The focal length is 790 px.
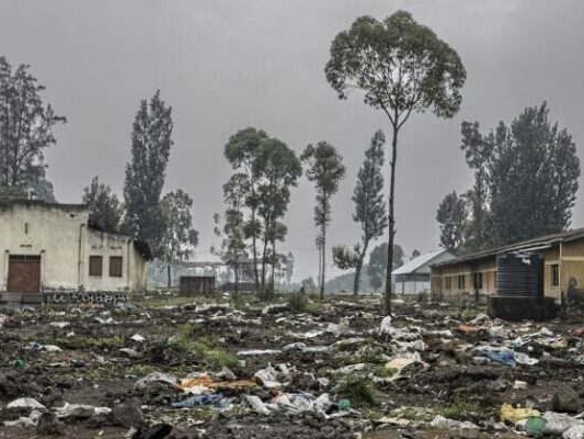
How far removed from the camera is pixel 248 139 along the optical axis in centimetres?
5755

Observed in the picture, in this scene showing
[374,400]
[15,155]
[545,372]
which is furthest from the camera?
[15,155]

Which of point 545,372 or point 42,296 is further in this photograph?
point 42,296

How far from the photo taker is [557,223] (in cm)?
5864

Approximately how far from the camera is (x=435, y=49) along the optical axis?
31.0m

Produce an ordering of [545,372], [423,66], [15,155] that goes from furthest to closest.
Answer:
[15,155] > [423,66] > [545,372]

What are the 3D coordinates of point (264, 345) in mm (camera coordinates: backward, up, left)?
(-17091, -2683, 575)

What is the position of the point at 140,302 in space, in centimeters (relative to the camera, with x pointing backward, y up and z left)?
(-3779, -386, 700)

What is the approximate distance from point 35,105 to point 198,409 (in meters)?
55.9

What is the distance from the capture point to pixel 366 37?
1234 inches

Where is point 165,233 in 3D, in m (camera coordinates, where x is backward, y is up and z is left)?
(-79.76, -1.35, 12.35)

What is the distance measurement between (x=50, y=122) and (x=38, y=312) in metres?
36.2

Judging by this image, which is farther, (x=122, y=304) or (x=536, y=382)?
(x=122, y=304)

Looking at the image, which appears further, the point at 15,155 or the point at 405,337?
the point at 15,155

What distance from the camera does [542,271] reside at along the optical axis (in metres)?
31.5

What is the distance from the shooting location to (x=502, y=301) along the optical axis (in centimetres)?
2611

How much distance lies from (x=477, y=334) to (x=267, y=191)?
37905 mm

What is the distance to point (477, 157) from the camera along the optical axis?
233 ft

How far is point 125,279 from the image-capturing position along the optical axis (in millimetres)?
39453

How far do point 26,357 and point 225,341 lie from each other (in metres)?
4.41

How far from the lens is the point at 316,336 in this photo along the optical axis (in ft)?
61.9

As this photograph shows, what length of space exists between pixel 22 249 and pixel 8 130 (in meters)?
25.7

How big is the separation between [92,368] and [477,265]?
31.7m
